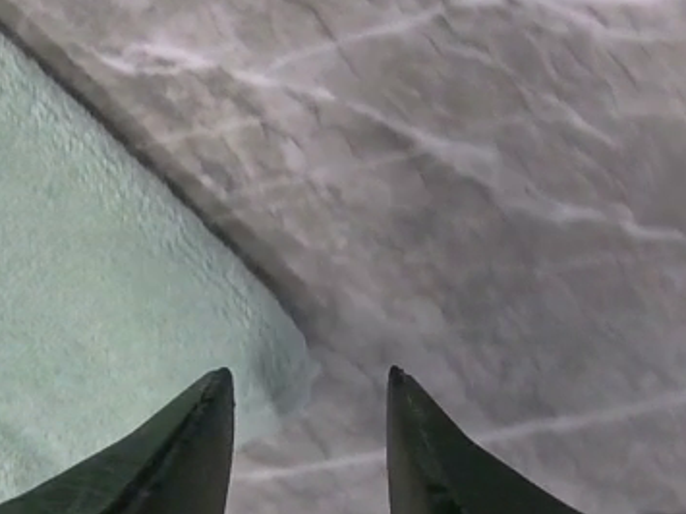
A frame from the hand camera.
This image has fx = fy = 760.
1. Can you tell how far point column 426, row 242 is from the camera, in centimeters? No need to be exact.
17 cm
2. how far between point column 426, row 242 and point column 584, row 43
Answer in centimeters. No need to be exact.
5 cm
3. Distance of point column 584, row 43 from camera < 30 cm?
Yes
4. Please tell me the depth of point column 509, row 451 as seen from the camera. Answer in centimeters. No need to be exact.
20 cm
